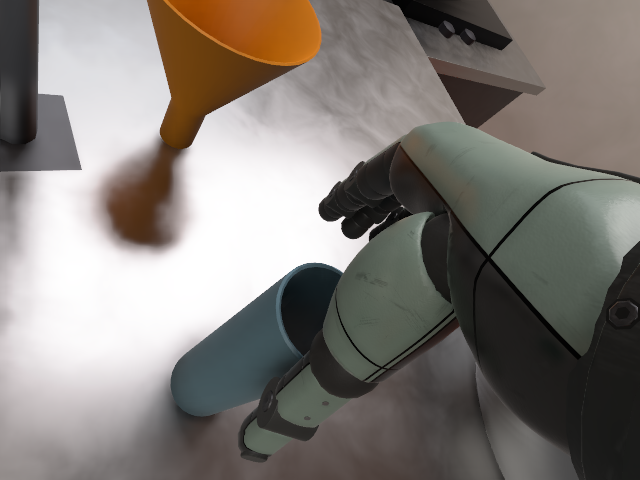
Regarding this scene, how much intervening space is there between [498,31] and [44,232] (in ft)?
4.64

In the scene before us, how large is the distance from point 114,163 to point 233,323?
18.9 cm

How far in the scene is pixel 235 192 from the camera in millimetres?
346

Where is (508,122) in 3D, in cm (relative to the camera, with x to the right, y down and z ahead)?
(118.6, -73.9, 250.1)

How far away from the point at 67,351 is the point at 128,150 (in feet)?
0.51

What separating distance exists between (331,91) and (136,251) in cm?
32.2

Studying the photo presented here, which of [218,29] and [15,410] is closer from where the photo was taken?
[15,410]

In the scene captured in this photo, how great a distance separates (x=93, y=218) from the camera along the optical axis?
27.2 centimetres

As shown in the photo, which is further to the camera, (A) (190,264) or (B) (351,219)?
(A) (190,264)

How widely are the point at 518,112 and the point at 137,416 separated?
2731 millimetres

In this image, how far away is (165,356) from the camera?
0.26 m

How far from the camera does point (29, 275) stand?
0.24 metres

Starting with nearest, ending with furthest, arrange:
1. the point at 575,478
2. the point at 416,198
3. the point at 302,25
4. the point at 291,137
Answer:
the point at 416,198 < the point at 302,25 < the point at 575,478 < the point at 291,137

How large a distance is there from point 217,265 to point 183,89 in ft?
0.42

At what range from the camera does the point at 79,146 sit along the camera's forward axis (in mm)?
288

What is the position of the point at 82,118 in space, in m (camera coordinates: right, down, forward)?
(-0.179, -0.091, 0.299)

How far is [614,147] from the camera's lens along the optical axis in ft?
6.90

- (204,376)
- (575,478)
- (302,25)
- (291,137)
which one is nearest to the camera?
(204,376)

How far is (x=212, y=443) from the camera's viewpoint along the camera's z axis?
250mm

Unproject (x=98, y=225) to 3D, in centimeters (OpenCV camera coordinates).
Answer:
(-15.1, -1.0, 27.1)

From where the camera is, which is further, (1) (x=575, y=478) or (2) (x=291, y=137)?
(2) (x=291, y=137)

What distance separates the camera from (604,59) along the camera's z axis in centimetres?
208.5

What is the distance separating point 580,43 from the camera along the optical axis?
7.075 ft
